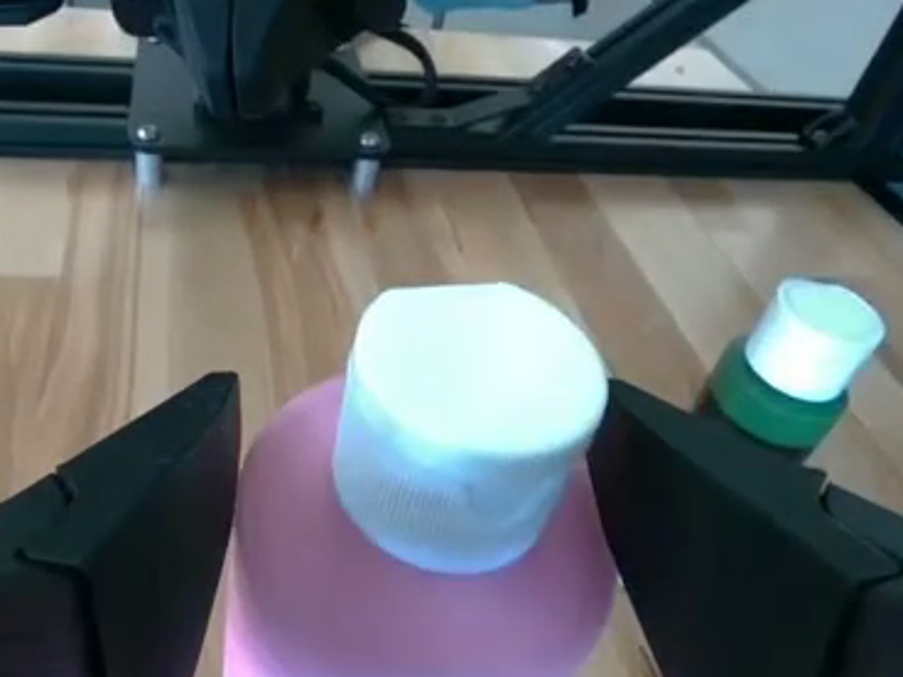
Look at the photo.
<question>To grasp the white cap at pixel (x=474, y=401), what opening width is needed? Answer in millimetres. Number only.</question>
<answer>25</answer>
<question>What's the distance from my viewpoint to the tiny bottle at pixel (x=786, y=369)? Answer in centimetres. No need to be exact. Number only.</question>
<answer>21</answer>
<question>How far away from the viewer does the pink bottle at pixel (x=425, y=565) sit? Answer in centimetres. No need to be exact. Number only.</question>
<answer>9</answer>
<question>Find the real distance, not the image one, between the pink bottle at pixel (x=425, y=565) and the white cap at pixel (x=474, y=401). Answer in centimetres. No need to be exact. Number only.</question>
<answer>2</answer>
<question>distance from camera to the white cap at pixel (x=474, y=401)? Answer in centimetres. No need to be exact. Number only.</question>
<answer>8</answer>
